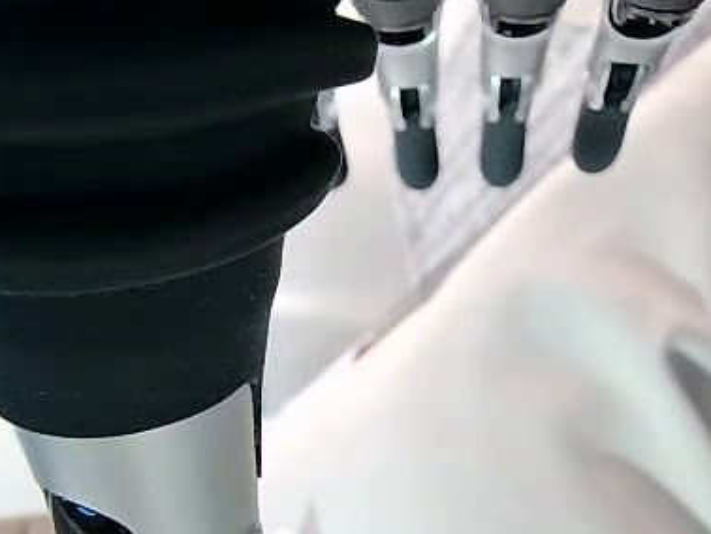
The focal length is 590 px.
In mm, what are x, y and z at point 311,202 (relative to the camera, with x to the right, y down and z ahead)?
(-5, -7, 67)

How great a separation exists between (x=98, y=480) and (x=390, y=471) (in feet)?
0.951

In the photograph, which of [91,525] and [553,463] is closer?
[91,525]

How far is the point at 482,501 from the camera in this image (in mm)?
303

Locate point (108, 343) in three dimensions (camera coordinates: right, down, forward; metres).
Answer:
(-0.022, 0.007, 0.055)

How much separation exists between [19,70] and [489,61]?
0.415ft

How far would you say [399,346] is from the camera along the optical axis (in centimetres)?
40.3

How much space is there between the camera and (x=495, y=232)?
0.413m

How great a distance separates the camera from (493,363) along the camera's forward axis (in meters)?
0.335

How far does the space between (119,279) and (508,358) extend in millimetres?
307

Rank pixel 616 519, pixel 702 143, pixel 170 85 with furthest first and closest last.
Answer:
pixel 702 143 → pixel 616 519 → pixel 170 85

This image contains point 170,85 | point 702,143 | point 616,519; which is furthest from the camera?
point 702,143

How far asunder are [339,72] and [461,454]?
288mm

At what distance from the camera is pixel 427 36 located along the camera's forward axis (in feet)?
0.468

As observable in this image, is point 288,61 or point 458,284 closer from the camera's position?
point 288,61

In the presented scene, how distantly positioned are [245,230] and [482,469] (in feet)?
0.949

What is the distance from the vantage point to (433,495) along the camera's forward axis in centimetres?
31.3

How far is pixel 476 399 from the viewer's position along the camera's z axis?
329 mm

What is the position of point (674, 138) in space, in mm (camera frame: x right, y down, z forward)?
(205, -83, 367)

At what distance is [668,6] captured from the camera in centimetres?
11.4

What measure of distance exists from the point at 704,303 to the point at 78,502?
0.337 metres

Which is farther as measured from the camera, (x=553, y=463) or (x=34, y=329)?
(x=553, y=463)

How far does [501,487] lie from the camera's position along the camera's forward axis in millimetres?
302
